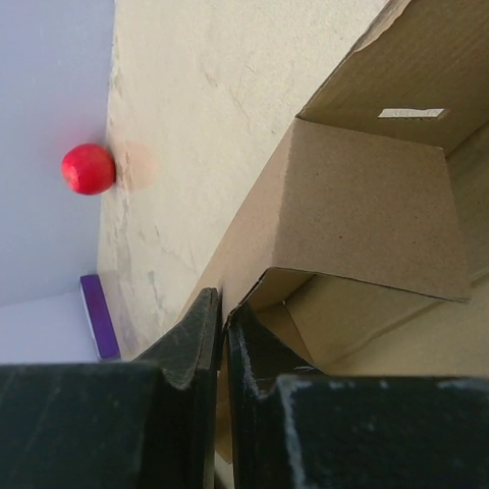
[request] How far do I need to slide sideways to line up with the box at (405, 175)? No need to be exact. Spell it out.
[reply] right: two inches
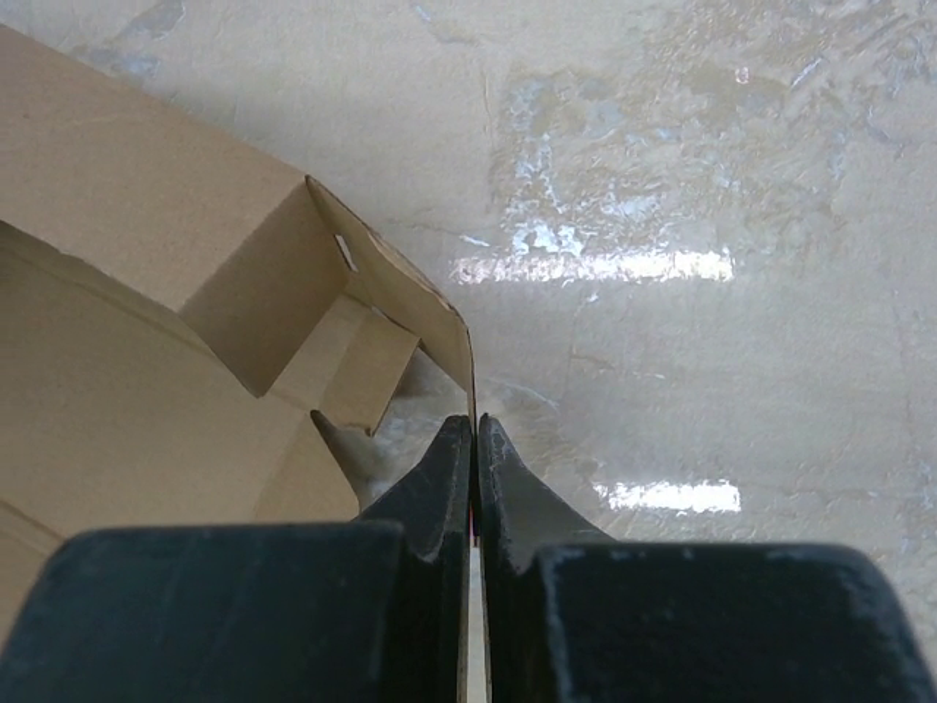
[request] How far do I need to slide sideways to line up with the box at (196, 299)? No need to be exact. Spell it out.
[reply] left: three inches
